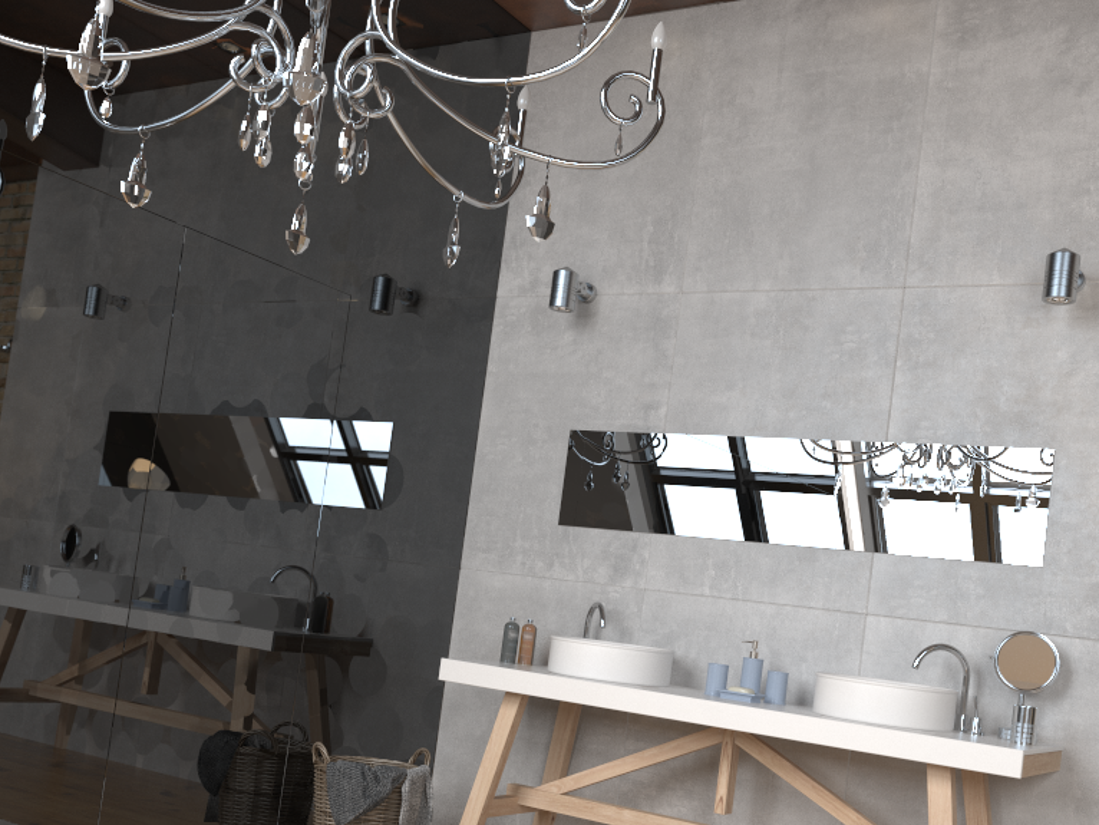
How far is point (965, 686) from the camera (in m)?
3.95
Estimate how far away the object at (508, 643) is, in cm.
471.2
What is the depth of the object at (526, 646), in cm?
475.6
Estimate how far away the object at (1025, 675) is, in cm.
392.5
